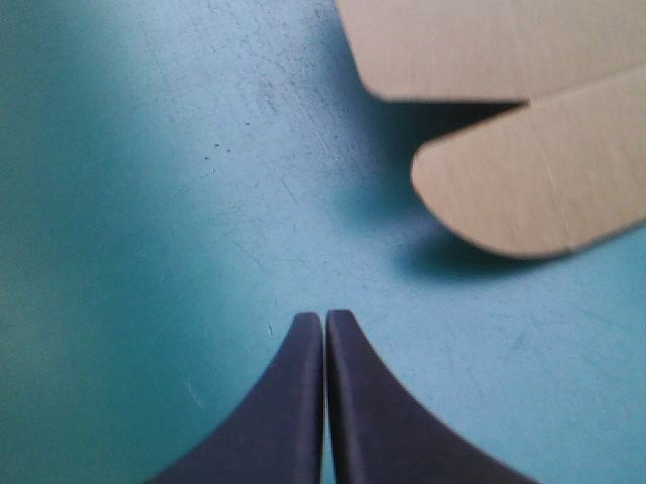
Operator: Any idea how far pixel (68,26) is from pixel (168,349) (cm)? Return JSON.
Robot: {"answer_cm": 30.4}
Operator: Has pixel (586,389) got more than 10 cm of space between it and the camera? Return JSON.
Robot: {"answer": true}
Operator: What depth does the camera see pixel (388,314) at (cm)? Return JSON.
Robot: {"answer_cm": 29.9}
Operator: Compare pixel (68,26) with pixel (142,426): which one is closer to the camera? Return JSON.
Robot: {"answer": "pixel (142,426)"}
Operator: Find the depth of pixel (168,349). In cm, please. Return JSON.
Robot: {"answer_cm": 29.0}
Operator: How far does pixel (39,385) lie from the point of view of this shot (cm)? Return JSON.
Robot: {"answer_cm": 28.2}
Operator: Distance from camera to pixel (348,219): does it exceed 20 cm? Return JSON.
Robot: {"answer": true}
